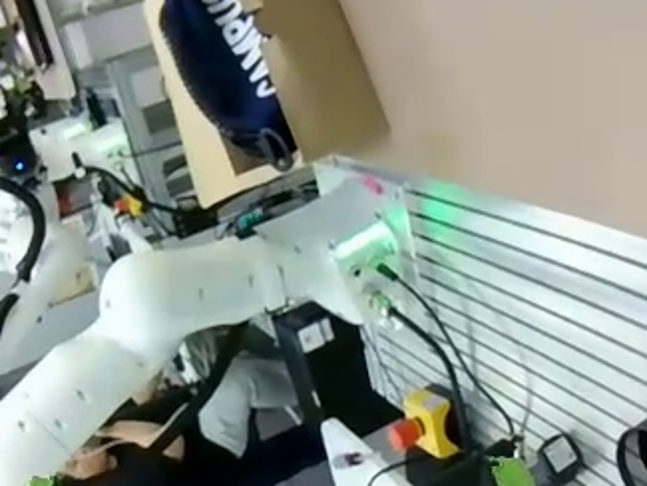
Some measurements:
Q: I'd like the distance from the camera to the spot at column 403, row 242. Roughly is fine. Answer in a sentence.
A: The camera is separated from the spot at column 403, row 242 by 0.93 metres.
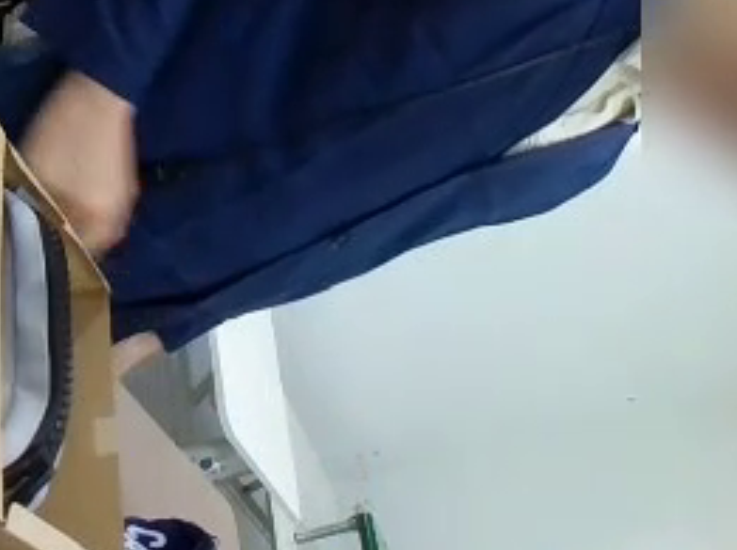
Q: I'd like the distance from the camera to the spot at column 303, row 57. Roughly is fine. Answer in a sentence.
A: The camera is separated from the spot at column 303, row 57 by 0.83 metres.
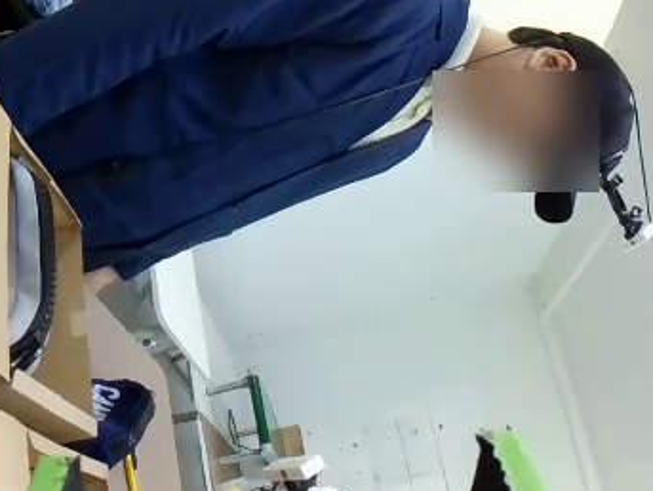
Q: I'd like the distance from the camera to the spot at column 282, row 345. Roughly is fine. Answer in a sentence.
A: The camera is separated from the spot at column 282, row 345 by 4.19 metres.
